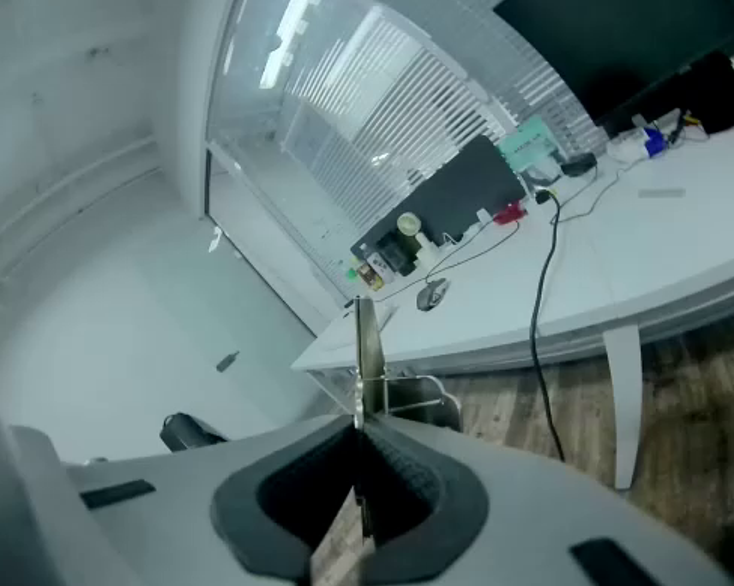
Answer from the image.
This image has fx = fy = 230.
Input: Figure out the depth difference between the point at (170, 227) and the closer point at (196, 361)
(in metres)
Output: 0.25 m, approximately.
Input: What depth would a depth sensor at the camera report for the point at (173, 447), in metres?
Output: It's roughly 1.26 m from the lens.
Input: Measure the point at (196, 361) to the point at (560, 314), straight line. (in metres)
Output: Just about 2.19 m.
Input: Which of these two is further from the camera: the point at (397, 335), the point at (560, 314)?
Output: That would be the point at (397, 335).
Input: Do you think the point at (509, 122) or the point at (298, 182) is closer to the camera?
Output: the point at (509, 122)
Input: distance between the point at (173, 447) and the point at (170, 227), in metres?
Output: Close to 2.07 m.
